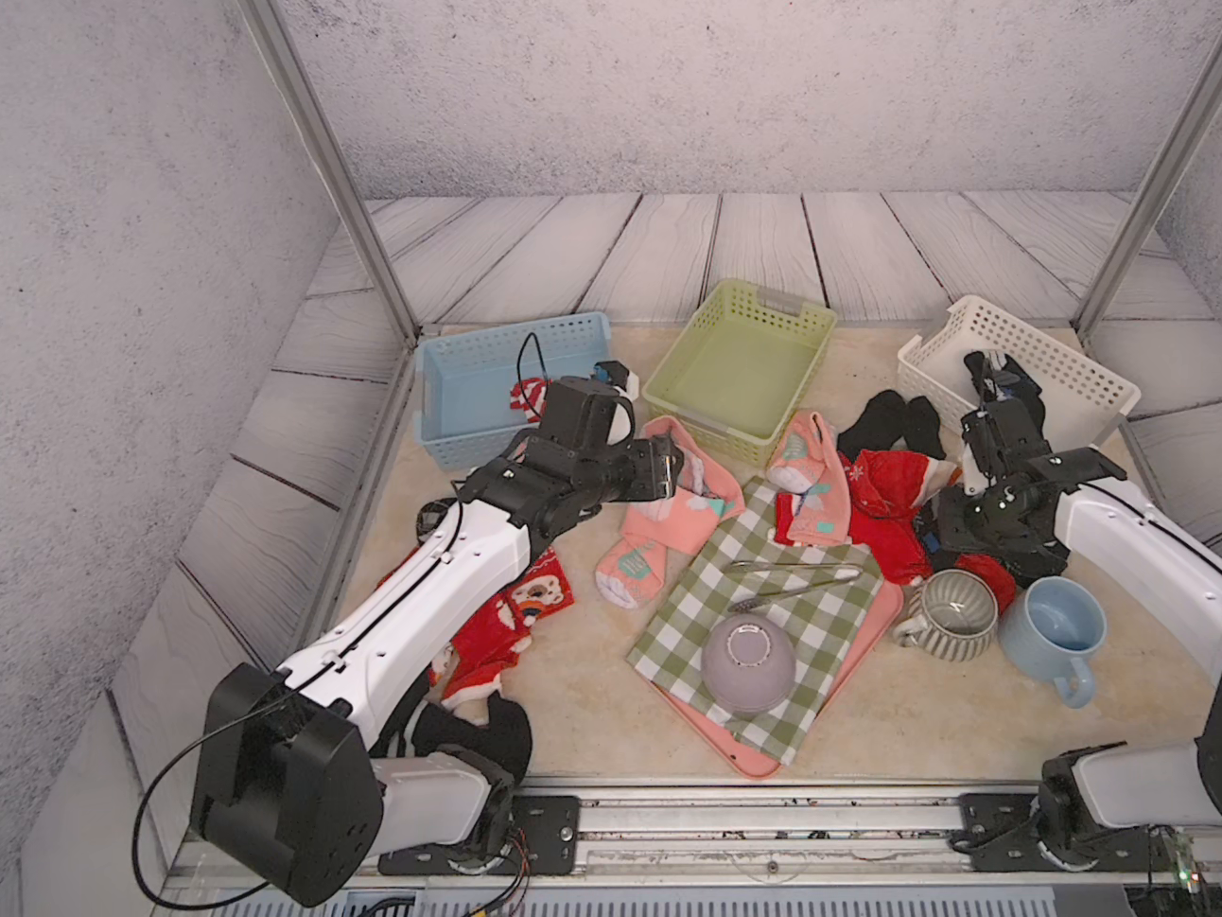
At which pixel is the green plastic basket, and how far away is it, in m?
(736, 372), 1.216 m
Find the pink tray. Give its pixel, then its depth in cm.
(885, 609), 90.2 cm
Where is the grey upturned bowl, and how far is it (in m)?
(748, 662), 0.800 m
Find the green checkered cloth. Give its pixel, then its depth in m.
(823, 595), 0.913 m
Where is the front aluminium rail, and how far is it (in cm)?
(903, 837), 75.8 cm
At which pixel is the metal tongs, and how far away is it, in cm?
(838, 577), 92.8 cm
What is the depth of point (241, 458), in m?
0.830
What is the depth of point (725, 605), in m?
0.902
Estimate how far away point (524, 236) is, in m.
1.146
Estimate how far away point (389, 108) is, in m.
0.972
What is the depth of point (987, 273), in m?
1.199
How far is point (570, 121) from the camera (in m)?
0.994
